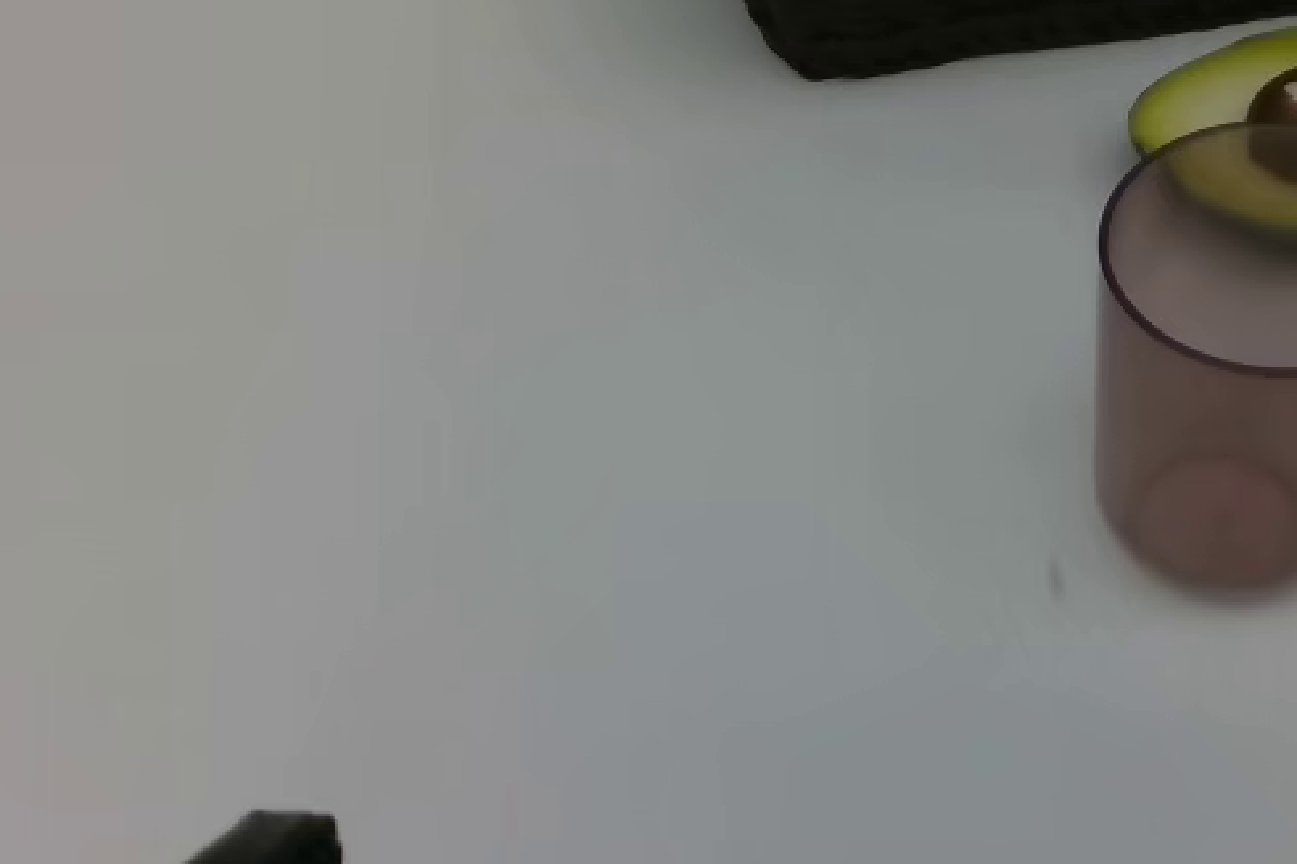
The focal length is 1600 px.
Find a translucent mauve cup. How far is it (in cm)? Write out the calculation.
Pixel: (1266, 307)
Edges: (1267, 587), (1284, 127)
Span in the image = sqrt((1284 - 1267)^2 + (587 - 127)^2) = 460 px
True span: about 10.1 cm
Depth = focal length * true span / span in the image = 1600 * 10.1 / 460 = 35.1 cm
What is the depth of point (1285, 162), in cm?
32.5
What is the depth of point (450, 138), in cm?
47.6
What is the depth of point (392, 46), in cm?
50.1
